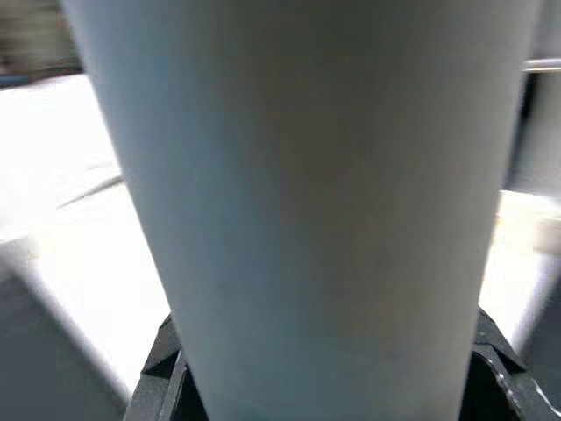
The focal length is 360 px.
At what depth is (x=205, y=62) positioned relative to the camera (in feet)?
0.134

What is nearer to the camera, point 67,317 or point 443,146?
point 443,146

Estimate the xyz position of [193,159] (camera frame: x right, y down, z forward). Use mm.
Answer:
(-11, -6, 45)

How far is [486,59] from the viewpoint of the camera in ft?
0.141

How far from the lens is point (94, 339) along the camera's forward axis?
0.293 meters

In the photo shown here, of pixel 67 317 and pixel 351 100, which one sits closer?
pixel 351 100

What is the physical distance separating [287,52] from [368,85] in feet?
0.033

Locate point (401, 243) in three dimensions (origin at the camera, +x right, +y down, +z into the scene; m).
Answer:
(0.016, 0.005, 0.047)

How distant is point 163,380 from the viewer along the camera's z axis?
0.063 meters

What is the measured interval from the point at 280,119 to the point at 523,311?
29.7 cm

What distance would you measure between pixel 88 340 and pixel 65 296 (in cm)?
7.6

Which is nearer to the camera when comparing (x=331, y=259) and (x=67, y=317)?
(x=331, y=259)

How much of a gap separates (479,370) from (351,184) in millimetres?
48

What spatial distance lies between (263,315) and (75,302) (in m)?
0.353

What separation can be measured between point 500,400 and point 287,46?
0.067 meters

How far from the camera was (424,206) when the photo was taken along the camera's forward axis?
1.81 inches

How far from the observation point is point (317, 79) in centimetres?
4.1

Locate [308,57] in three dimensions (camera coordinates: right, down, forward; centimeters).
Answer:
(0.3, -1.7, 4.0)

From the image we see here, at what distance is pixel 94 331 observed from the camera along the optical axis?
0.984 ft

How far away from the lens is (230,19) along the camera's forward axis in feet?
0.127

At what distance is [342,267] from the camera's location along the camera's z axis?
0.048m
